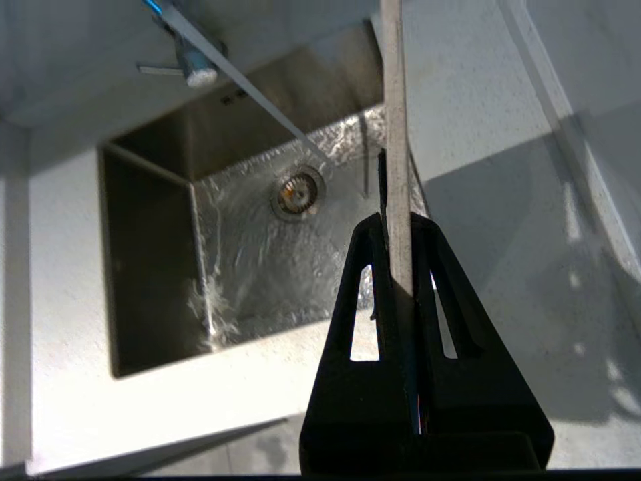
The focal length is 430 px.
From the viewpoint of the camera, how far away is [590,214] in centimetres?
44.2

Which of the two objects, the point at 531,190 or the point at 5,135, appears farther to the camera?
the point at 5,135

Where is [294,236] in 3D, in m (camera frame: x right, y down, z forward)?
(-0.052, -0.009, 0.885)

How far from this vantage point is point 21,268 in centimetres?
82.8

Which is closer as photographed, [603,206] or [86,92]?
[603,206]

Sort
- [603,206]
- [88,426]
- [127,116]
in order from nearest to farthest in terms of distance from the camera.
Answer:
[603,206] < [88,426] < [127,116]

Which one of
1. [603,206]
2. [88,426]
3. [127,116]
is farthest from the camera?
[127,116]

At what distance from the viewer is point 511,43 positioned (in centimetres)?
52.6

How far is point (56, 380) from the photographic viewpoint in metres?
0.698

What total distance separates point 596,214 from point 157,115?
0.699m

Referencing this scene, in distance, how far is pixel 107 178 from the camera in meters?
0.832

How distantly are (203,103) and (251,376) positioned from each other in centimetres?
47.7

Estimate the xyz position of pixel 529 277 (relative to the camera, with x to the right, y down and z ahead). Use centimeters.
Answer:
(22.7, 4.0, 45.2)

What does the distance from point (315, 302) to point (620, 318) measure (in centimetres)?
53.3

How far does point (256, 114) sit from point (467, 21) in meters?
0.406

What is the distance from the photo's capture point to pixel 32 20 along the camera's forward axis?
0.680 meters

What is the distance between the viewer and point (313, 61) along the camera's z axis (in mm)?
717

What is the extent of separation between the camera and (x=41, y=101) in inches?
32.95

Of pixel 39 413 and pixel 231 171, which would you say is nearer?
pixel 39 413

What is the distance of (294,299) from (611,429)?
1.902 ft

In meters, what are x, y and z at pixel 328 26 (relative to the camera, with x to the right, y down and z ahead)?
(0.014, -0.331, 0.667)

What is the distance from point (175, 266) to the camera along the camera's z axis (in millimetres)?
923

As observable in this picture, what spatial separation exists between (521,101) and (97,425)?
70.7 cm
